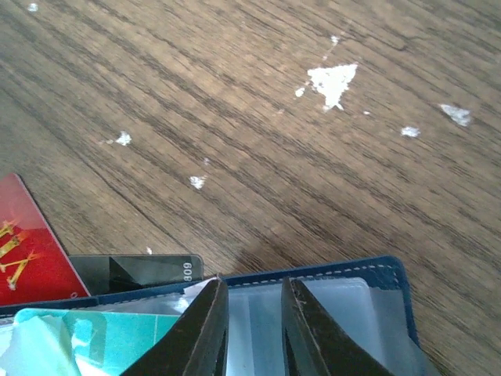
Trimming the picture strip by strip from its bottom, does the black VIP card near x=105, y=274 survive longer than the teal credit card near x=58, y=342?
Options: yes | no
yes

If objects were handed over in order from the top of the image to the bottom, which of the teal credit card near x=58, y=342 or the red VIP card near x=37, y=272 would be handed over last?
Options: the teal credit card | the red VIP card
the teal credit card

